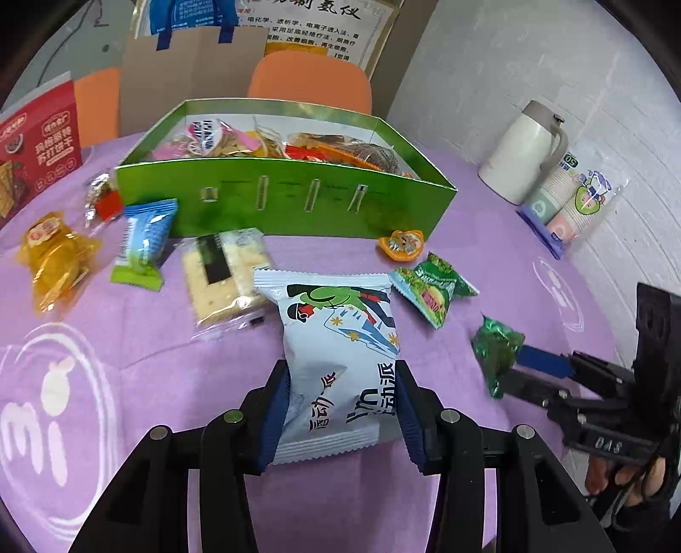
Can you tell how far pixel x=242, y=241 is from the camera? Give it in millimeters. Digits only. 169
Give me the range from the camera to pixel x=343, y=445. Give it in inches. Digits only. 4.3
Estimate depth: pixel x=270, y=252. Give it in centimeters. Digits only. 19.0
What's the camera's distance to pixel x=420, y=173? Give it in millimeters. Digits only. 248
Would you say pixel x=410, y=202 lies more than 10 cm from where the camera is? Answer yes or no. yes
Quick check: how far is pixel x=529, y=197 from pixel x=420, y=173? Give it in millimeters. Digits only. 394
